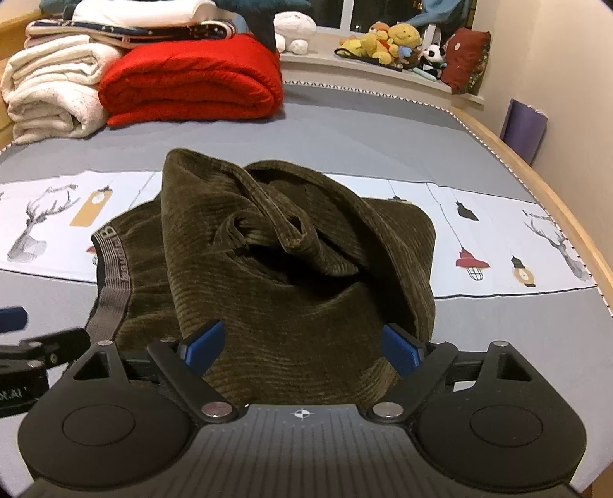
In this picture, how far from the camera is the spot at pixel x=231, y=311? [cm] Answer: Approx. 28.0 cm
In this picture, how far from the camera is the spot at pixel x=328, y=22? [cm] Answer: Approx. 160.6 cm
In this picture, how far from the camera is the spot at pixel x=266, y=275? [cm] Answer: Approx. 34.5 cm
